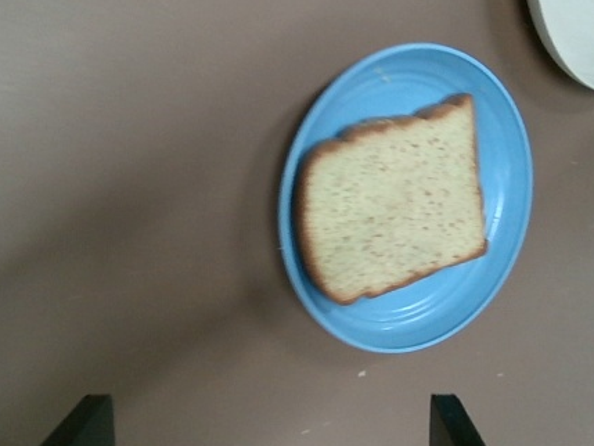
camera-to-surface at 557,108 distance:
41.7 cm
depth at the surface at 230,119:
30.3 cm
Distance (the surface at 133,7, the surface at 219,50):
4.9 cm
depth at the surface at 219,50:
29.3 cm
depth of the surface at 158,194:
29.4 cm
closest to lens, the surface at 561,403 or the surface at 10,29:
the surface at 10,29
